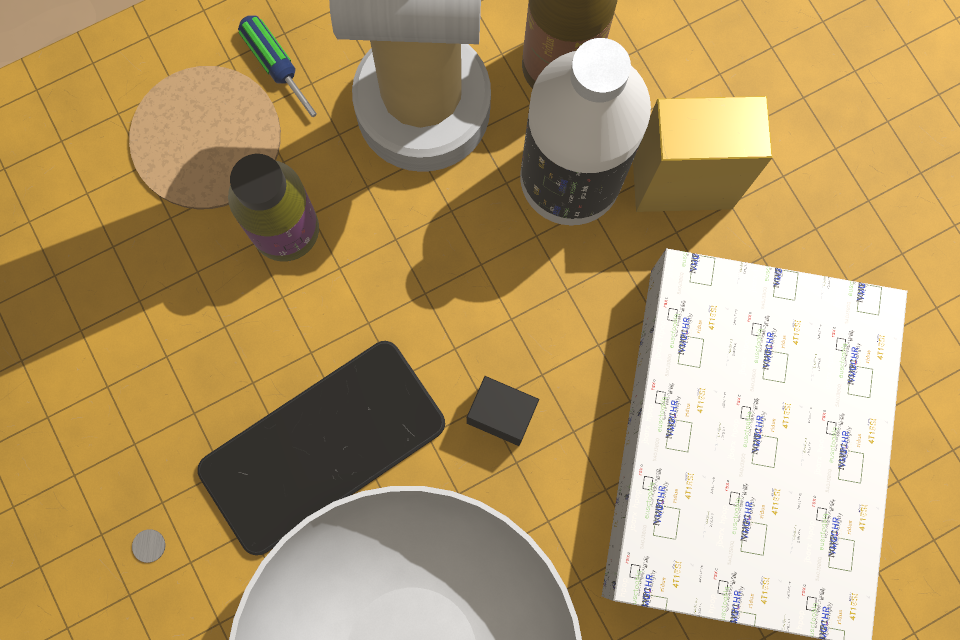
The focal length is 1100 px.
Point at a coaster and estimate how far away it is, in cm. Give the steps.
Pixel: (201, 133)
Edge pixels: (148, 185), (256, 84)
Apparent span = √((256 - 148)² + (185 - 84)²) = 148 px
Actual span ≈ 9.9 cm
Depth = focal length × actual span / apparent span = 1100 × 9.9 / 148 = 73.6 cm
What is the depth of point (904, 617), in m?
0.676
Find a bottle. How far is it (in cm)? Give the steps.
Pixel: (272, 207)
Edge pixels: (239, 223), (305, 190)
Apparent span = √((305 - 239)² + (223 - 190)²) = 74 px
Actual span ≈ 4.3 cm
Depth = focal length × actual span / apparent span = 1100 × 4.3 / 74 = 63.9 cm
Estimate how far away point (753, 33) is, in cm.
75.4
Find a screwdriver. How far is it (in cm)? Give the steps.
Pixel: (271, 55)
Edge pixels: (244, 17), (314, 116)
Apparent span = √((314 - 244)² + (116 - 17)²) = 121 px
Actual span ≈ 8.2 cm
Depth = focal length × actual span / apparent span = 1100 × 8.2 / 121 = 74.5 cm
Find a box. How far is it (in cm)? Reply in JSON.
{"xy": [701, 153], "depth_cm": 63.1}
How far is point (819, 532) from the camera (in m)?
0.629
